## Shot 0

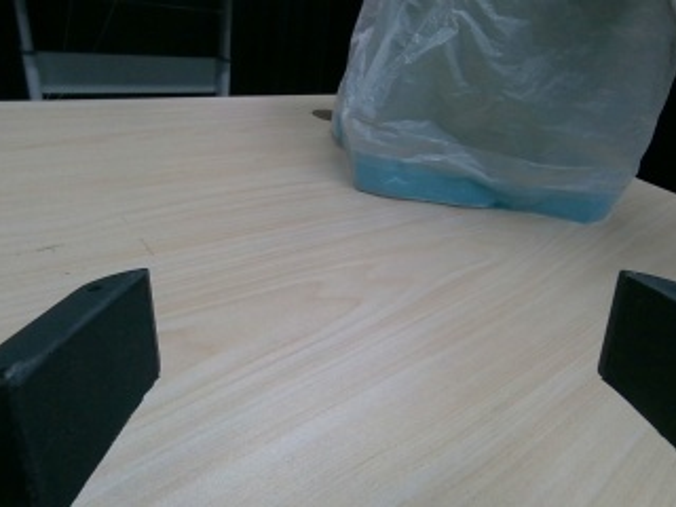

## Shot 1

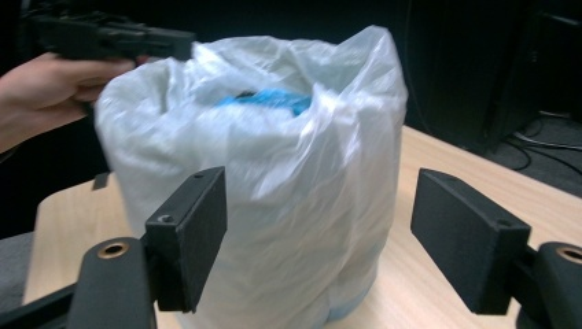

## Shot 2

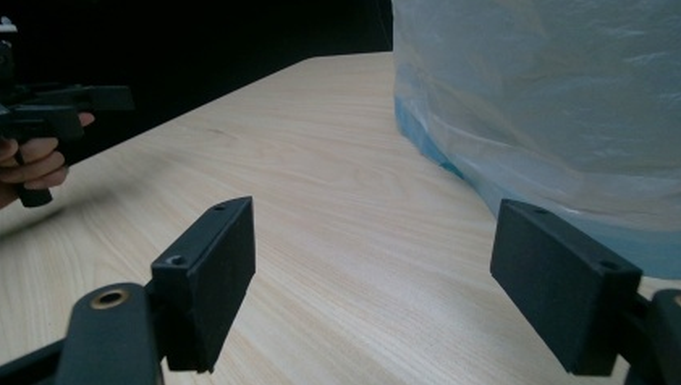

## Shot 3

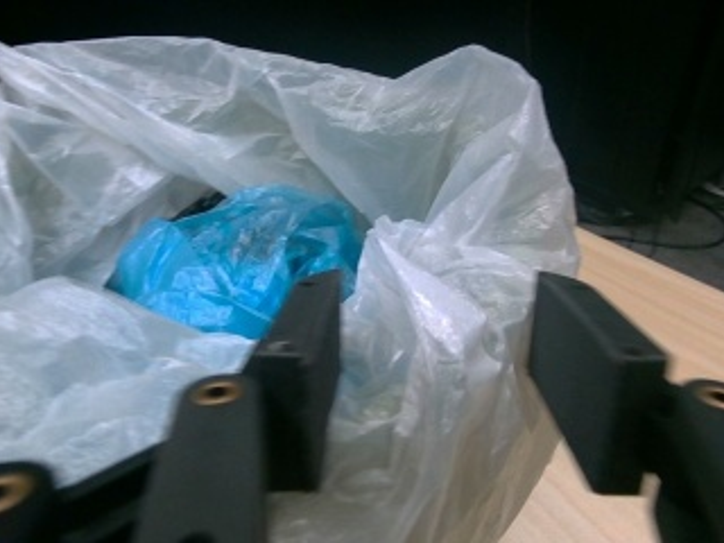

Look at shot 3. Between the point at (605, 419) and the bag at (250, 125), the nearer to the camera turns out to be the point at (605, 419).
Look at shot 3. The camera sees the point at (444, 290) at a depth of 111mm.
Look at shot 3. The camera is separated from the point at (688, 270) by 1432mm.
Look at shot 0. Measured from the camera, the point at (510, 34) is 319mm away.
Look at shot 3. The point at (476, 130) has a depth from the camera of 180mm.
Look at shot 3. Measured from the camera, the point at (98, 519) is 65mm away.
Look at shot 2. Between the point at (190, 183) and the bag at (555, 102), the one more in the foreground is the bag at (555, 102).
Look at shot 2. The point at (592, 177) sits 138mm from the camera.
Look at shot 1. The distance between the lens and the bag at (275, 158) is 157mm.
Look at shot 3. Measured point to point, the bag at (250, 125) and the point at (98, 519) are 195mm apart.
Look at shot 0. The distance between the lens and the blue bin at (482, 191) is 369mm.
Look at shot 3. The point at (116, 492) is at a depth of 66mm.
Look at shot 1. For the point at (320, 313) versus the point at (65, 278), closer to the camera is the point at (320, 313).
